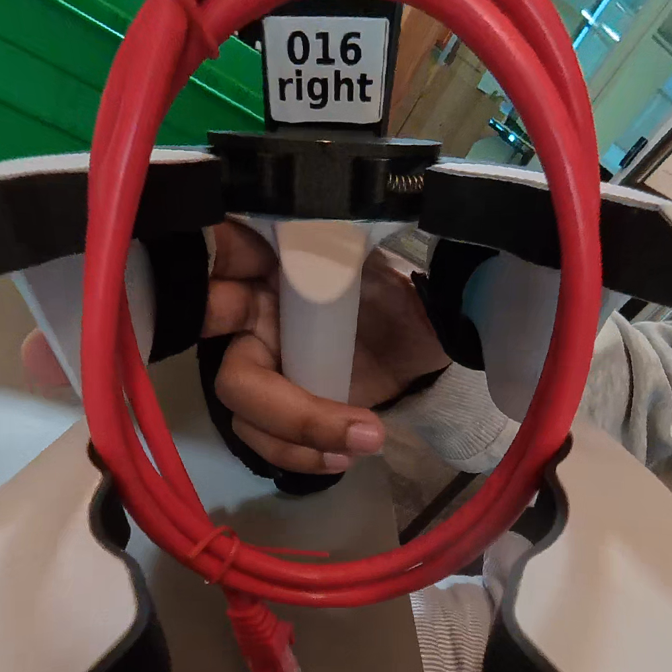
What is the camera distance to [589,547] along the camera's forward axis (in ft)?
0.259

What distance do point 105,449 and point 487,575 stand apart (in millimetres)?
363

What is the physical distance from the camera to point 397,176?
0.547 ft

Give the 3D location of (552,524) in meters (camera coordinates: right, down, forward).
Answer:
(0.039, 0.034, 0.090)

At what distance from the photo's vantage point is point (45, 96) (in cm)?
27.4

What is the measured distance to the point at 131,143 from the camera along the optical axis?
0.093m

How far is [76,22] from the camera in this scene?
0.848 ft

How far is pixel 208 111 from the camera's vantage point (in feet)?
0.938

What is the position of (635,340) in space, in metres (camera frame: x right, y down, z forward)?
(0.188, 0.008, 0.341)

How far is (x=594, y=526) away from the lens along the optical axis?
0.083m

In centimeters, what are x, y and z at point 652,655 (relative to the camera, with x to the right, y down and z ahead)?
(4.0, 4.1, 6.1)

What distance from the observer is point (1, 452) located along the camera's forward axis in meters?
0.177

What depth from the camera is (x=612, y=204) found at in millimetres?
104
